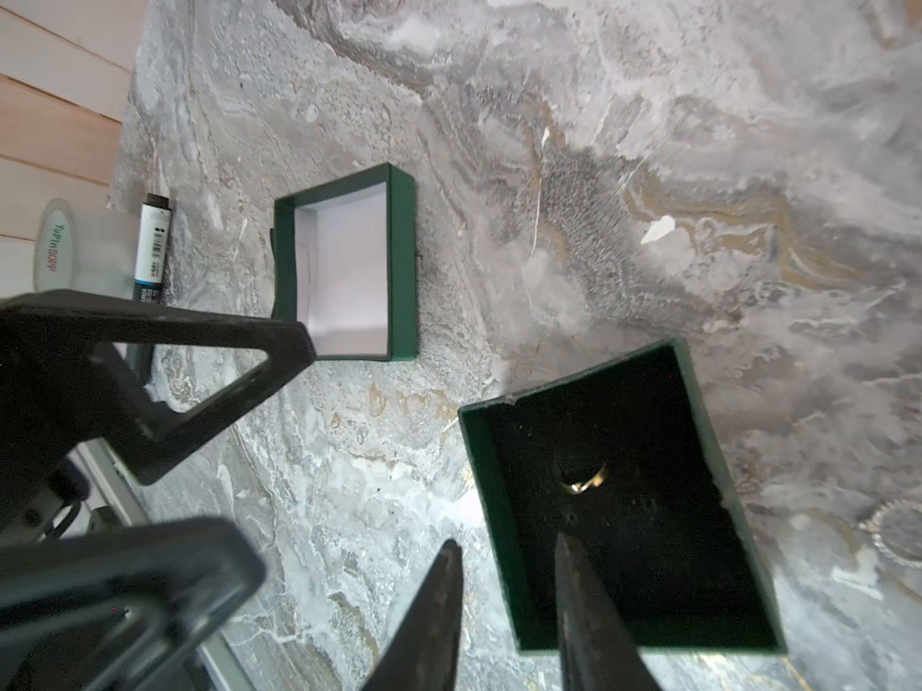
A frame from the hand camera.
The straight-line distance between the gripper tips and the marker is thirty-seven centimetres.
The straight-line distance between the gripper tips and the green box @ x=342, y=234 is nineteen centimetres.
